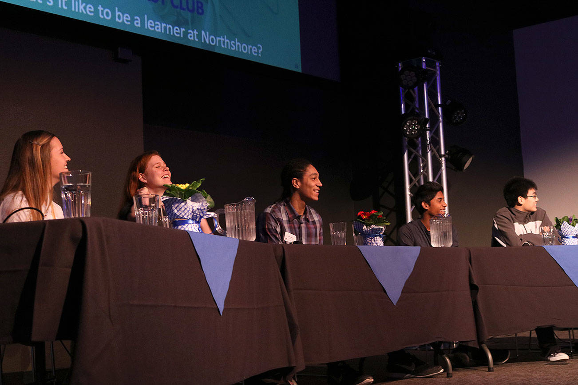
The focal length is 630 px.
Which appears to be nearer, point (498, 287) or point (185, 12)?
point (498, 287)

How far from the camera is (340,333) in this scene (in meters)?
2.34

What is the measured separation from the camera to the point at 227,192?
5.06m

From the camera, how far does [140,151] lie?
4.39 m

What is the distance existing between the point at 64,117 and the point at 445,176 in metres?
3.20

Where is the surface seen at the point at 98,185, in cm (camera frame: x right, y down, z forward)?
(-125, -5, 413)

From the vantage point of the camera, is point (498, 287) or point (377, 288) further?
point (498, 287)

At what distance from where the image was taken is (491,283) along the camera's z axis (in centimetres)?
300

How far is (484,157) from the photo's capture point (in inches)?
247

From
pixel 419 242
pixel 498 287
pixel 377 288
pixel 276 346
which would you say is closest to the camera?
pixel 276 346

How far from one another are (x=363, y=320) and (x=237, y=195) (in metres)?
2.84

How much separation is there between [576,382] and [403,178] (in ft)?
10.2

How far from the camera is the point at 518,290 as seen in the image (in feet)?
10.1

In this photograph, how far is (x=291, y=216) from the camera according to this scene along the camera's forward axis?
3354mm

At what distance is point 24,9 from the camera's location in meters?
3.55

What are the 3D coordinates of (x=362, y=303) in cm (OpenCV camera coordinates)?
(29, 43, 245)

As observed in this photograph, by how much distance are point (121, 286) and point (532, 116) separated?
5.99m

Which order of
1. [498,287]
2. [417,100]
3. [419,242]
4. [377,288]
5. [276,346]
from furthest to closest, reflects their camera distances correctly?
[417,100]
[419,242]
[498,287]
[377,288]
[276,346]

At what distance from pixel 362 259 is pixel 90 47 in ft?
8.72

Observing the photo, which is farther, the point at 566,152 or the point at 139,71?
the point at 566,152

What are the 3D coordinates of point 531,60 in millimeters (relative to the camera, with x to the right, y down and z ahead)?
(2524, -1376, 6574)

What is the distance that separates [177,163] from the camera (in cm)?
473

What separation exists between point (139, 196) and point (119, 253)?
494mm
